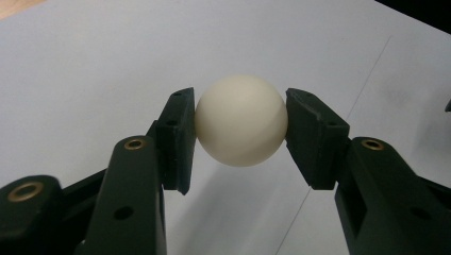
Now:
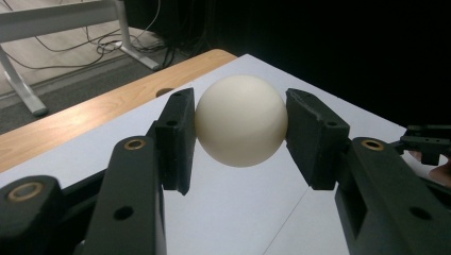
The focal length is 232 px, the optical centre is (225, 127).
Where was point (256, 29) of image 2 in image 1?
out of view
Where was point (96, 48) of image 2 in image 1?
out of view
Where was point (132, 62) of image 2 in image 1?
out of view
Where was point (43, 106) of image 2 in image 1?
out of view
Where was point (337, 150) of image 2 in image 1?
on the gripper
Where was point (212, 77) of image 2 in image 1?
out of view
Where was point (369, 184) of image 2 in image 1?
on the gripper
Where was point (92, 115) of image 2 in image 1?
out of view
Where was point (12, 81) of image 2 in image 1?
out of view
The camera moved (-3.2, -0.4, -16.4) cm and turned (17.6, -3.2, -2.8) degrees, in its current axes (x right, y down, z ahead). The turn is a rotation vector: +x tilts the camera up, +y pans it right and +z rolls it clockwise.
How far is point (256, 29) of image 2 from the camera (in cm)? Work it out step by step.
In image 1: out of view, so can't triangulate
Estimated depth ≈ 140.3 cm
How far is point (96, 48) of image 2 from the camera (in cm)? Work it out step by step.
In image 1: out of view, so can't triangulate
Estimated depth ≈ 197.8 cm
